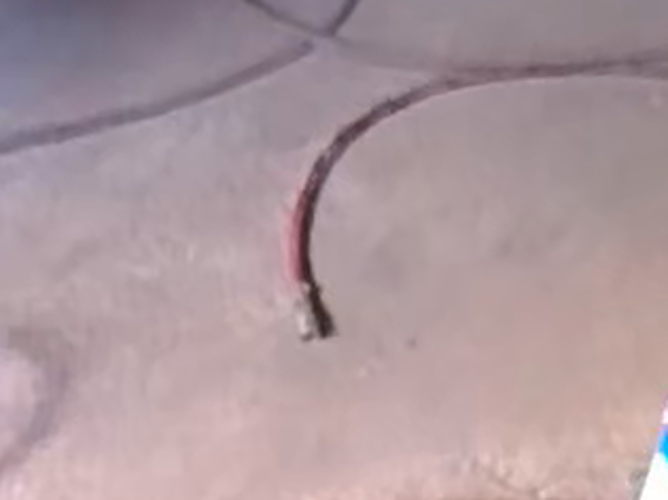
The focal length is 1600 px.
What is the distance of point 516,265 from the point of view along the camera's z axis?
1.778 metres

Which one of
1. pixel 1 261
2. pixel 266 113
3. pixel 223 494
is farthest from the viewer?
pixel 266 113

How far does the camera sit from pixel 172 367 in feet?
5.759

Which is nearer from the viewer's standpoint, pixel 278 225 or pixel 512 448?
pixel 512 448

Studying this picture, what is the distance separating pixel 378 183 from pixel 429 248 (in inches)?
4.69

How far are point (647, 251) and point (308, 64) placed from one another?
1.661 ft

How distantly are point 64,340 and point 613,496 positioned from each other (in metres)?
0.596

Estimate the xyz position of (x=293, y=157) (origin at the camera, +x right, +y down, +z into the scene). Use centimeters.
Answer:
(-4.7, -11.0, 191.9)

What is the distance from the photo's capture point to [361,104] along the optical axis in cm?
200.9

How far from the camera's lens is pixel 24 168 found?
187.9cm

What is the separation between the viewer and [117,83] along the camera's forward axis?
200.5cm

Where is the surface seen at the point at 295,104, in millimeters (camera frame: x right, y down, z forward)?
(-47, -181, 2008)

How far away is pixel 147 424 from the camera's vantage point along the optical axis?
1.659m

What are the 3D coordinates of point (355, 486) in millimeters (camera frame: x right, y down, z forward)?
(21, 237, 1609)

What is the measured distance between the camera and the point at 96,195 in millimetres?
1883

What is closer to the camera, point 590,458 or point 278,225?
point 590,458

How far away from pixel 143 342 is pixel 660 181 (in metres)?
0.646

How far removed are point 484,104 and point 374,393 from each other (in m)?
0.443

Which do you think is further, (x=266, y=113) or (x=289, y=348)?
(x=266, y=113)

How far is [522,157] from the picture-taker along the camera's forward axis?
1.895 metres

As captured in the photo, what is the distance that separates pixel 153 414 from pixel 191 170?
374mm

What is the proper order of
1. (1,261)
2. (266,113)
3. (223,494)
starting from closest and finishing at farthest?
(223,494) < (1,261) < (266,113)

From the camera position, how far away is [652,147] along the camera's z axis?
194.2 cm
